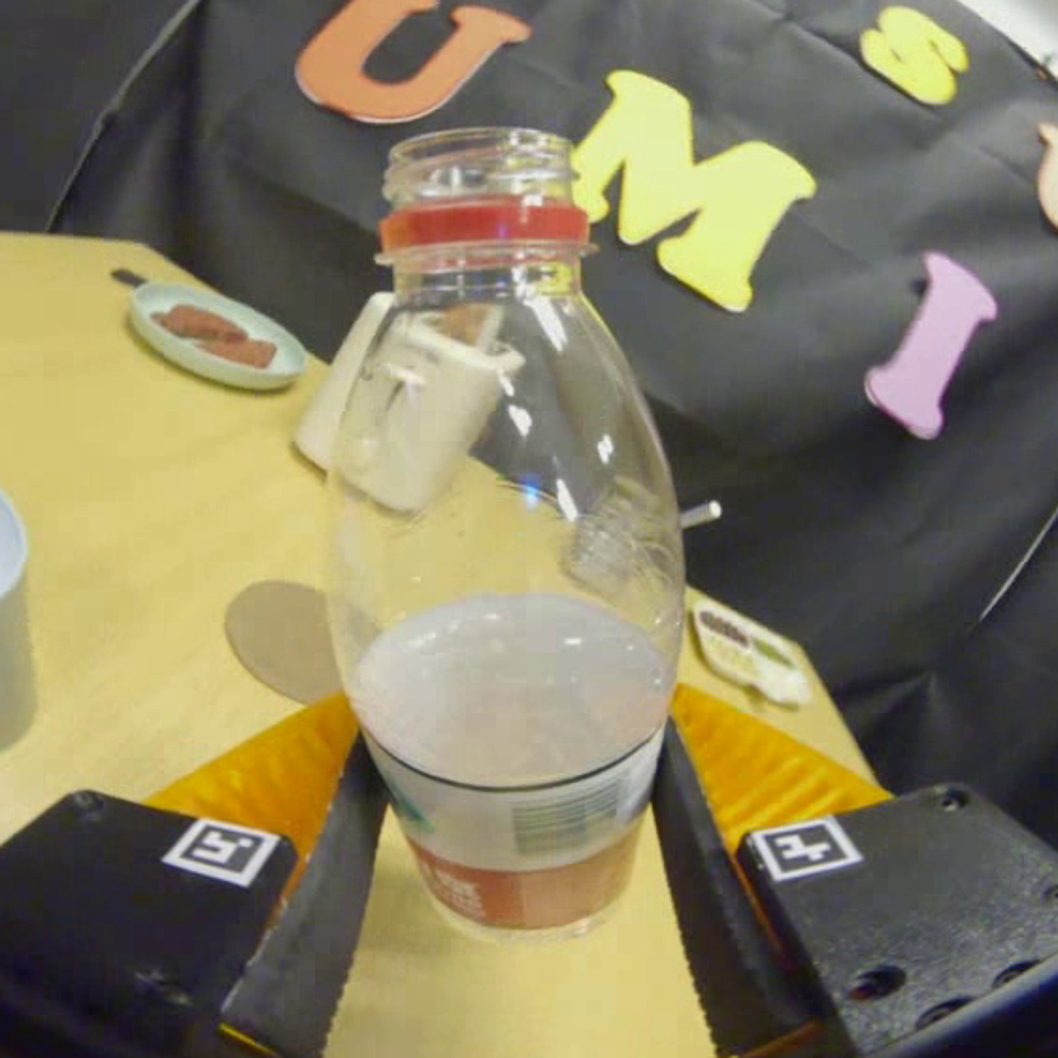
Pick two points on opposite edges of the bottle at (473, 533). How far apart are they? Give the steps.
Actual size: about 5.6 cm
Endpoints: (330, 533), (677, 533)
Size in the image = 677 - 330 = 347 px
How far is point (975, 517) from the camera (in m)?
0.779
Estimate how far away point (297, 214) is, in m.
0.765
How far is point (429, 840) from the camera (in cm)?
10.3
